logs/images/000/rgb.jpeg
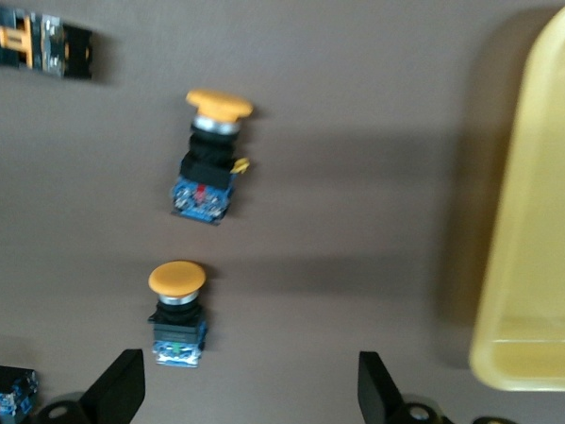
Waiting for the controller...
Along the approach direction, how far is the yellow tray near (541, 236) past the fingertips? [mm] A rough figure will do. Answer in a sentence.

Along where the gripper points, the separation between its tips and the yellow tray near (541, 236) is 97 mm.

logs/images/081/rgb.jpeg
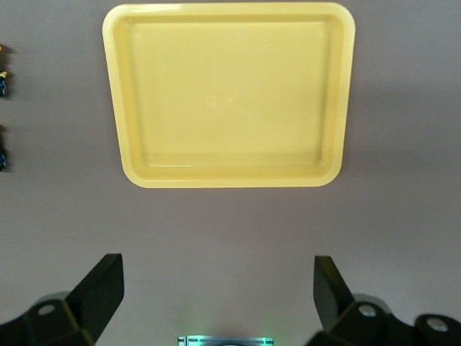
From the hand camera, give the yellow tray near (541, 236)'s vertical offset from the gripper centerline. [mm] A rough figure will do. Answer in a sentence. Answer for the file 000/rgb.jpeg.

The up/down move of the end effector in its own frame that lines it up with the yellow tray near (541, 236) is 43 mm up.

